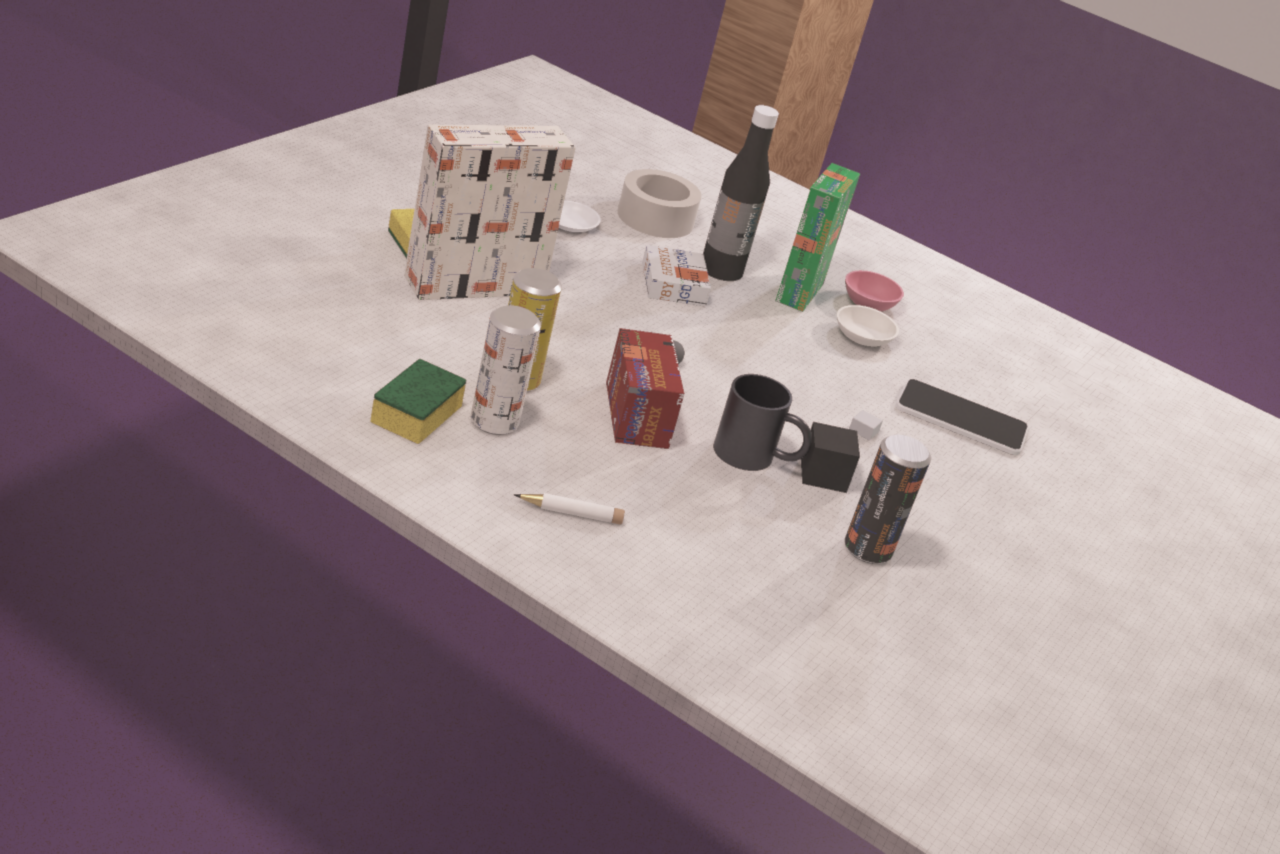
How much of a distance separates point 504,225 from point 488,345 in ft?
0.902

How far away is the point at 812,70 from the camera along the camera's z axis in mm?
3059

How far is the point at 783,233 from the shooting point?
7.255 ft

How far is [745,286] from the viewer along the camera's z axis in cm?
205.6

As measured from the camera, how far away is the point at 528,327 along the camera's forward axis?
1.593 metres

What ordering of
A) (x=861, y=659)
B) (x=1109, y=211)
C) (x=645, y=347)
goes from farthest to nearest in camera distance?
(x=1109, y=211) > (x=645, y=347) > (x=861, y=659)

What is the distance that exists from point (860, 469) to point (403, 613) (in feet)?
3.012

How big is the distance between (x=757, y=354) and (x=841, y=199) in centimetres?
22.7

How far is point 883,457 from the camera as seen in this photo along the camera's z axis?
5.104 ft

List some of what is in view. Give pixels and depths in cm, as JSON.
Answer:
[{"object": "bottle", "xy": [741, 201], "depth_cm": 199.1}]

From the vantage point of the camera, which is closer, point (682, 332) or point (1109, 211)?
point (682, 332)

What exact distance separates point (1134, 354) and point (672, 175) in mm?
683

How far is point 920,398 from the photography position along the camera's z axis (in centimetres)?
190.2

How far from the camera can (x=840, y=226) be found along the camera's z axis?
2040 millimetres

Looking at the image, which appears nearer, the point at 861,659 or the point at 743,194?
the point at 861,659

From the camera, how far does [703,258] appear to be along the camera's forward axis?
6.671 feet

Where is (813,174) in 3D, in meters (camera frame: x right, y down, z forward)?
(0.371, -0.540, 3.335)

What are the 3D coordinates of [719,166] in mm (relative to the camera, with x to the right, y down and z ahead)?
(120, -393, 2351)
